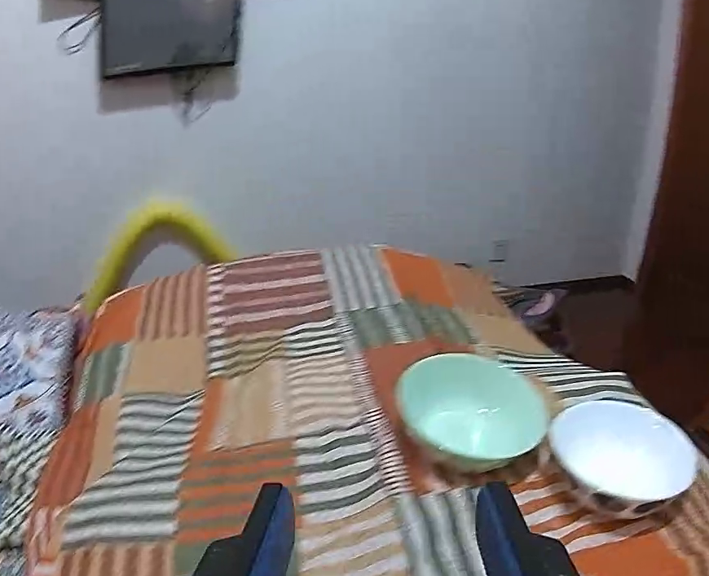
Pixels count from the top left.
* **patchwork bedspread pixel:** (257,412)
